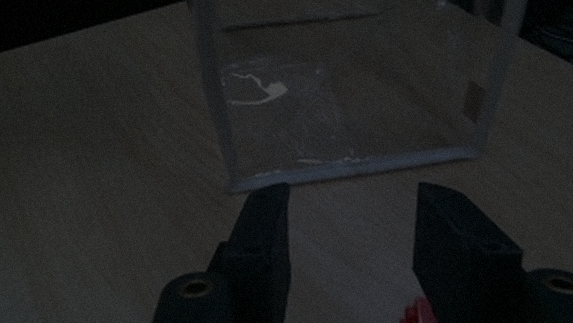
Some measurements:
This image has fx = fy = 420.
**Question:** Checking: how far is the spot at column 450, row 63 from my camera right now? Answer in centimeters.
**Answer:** 42.2

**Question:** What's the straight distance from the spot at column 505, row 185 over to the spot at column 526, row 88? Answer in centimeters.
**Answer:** 14.1

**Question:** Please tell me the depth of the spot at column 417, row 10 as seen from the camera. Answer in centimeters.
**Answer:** 50.5

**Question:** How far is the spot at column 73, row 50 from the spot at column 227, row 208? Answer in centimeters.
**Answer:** 27.4

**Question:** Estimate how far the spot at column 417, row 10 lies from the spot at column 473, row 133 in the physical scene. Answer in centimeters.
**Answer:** 23.2

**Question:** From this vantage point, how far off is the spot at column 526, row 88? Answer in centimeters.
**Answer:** 39.2

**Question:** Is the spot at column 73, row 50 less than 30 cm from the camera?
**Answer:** no

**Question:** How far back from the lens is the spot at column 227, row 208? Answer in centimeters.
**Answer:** 29.7

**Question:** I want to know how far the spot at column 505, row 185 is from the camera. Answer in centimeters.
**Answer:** 30.6

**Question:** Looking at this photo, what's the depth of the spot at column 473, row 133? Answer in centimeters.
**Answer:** 33.8

